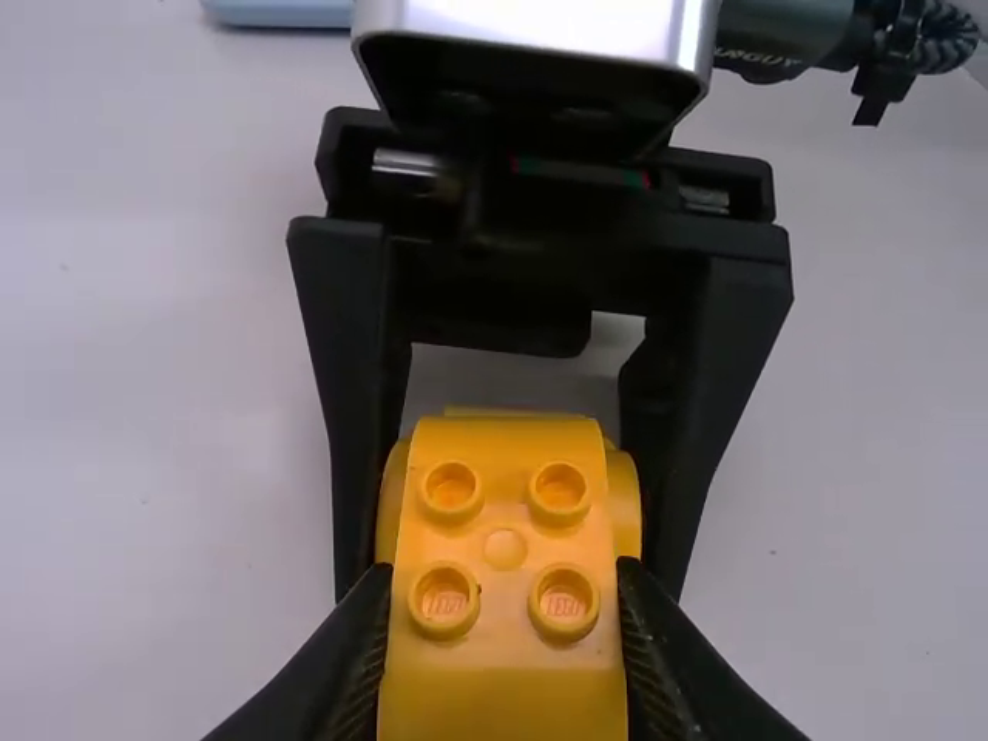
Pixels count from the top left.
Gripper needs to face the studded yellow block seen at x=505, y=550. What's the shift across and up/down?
Move 0.1 centimetres to the left and 1.3 centimetres up to align with the studded yellow block seen at x=505, y=550.
